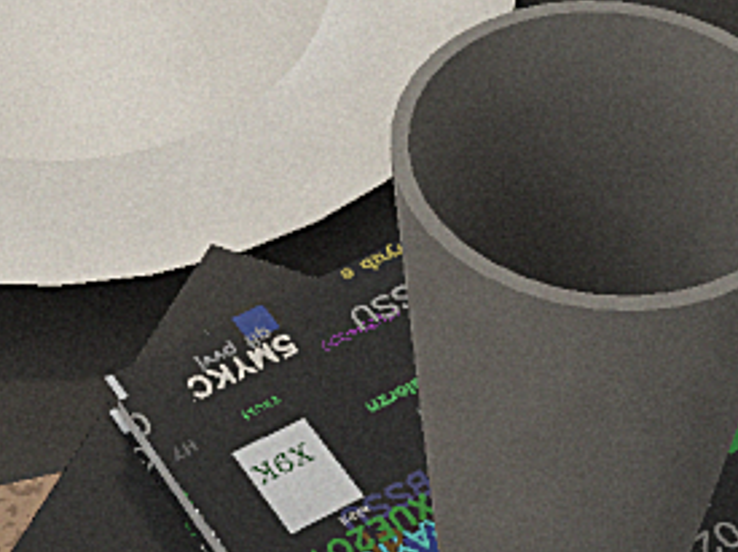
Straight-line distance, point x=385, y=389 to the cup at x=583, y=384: 119mm.
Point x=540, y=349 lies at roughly 347mm from the camera.
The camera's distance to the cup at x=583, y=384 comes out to 352mm.
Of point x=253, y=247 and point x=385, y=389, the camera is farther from point x=253, y=247.
